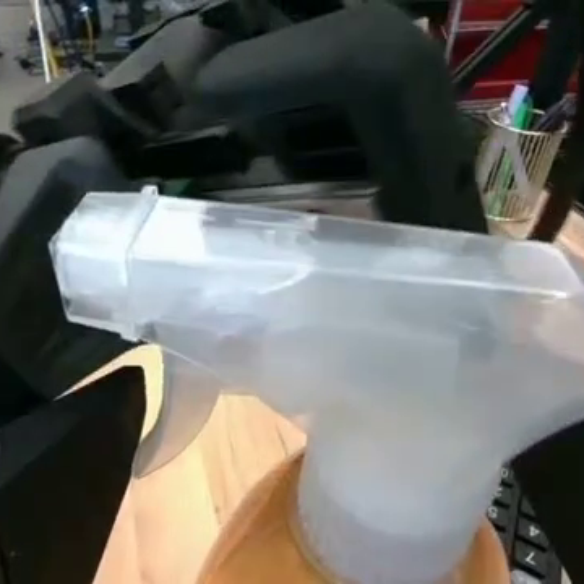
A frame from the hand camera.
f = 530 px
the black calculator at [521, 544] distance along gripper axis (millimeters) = 121
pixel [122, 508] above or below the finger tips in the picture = below
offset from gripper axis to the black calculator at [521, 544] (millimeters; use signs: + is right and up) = [+122, -163]
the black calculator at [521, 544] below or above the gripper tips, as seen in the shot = below
